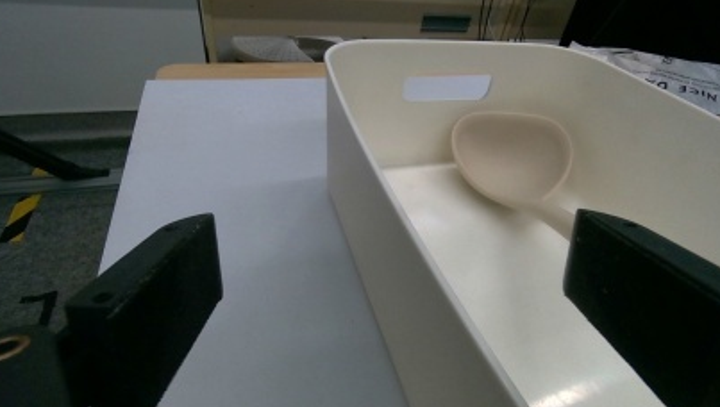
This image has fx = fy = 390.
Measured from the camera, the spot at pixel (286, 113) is 35 cm away.
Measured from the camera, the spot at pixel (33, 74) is 119 cm away.
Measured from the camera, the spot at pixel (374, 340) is 19 cm away.
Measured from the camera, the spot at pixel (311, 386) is 17 cm away.
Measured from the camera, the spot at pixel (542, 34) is 161 cm away.
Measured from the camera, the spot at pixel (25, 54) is 115 cm away.
